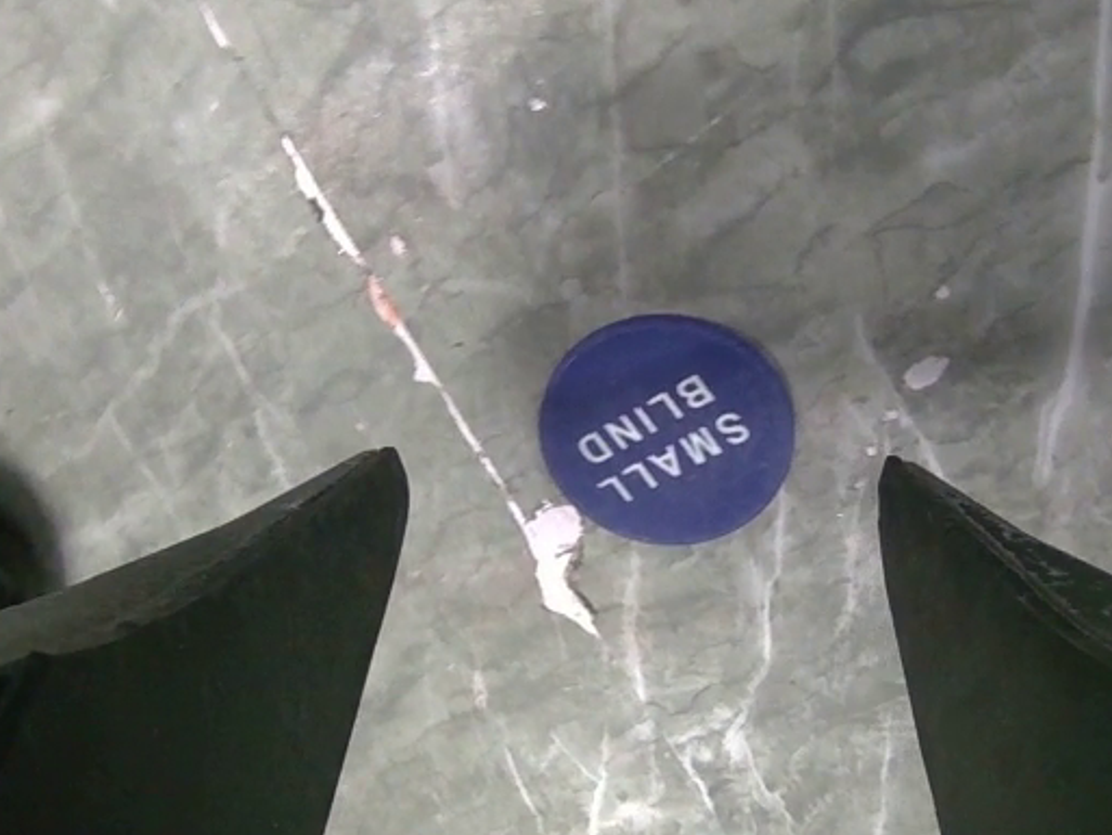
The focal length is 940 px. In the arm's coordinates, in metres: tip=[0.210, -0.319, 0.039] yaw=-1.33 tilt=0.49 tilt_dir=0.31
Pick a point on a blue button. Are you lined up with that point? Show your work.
Blue button: pixel (668, 404)
Spot straight below the gripper: (649, 408)
Error right in the image ≈ 0.003 m
Error up in the image ≈ 0.000 m
Image right, in the arm's axes = (cos(yaw), sin(yaw)) = (cos(-1.33), sin(-1.33)) = (0.238, -0.971)
Image up, in the arm's axes = (-sin(yaw), cos(yaw)) = (0.971, 0.238)
Move = error right × image right + error up × image up = 0.003 × (0.238, -0.971) + 0.000 × (0.971, 0.238) = (0.001, -0.003) m
New position = tip + move = (0.210, -0.319) + (0.001, -0.003) = (0.211, -0.322) m
Distance to move = √(0.001² + (-0.003)²) = 0.003 m
Lined up (within 0.02 m)? 0.003 < 0.02, so yes
